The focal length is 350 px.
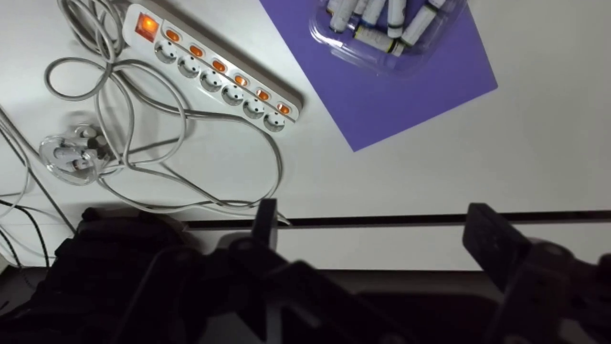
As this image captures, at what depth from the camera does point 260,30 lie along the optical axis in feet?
1.889

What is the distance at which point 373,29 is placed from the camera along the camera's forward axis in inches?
21.08

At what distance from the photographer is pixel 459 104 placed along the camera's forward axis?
59.8 centimetres

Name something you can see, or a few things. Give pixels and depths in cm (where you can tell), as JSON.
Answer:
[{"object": "purple sheet", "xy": [353, 104], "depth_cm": 62.6}, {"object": "larger orange-red switch", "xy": [146, 26], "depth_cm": 55.4}, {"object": "small clear cup", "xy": [71, 157]}]

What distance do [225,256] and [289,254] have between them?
2.569 ft

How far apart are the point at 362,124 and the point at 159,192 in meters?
0.494

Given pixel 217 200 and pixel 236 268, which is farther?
pixel 217 200

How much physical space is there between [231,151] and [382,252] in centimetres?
41.9

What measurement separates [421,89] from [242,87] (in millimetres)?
305

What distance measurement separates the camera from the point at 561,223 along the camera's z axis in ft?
2.333

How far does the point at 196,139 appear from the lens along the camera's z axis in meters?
0.715

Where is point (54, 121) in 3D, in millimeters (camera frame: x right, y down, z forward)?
(-531, -110, 733)

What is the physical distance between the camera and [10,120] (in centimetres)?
74.9

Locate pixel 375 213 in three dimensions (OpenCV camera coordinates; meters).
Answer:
(0.148, 0.087, 0.767)

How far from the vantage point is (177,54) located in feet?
1.899

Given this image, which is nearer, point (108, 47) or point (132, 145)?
point (108, 47)

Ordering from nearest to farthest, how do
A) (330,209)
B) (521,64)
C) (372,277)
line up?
(521,64) → (330,209) → (372,277)

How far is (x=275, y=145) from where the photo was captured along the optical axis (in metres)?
0.698
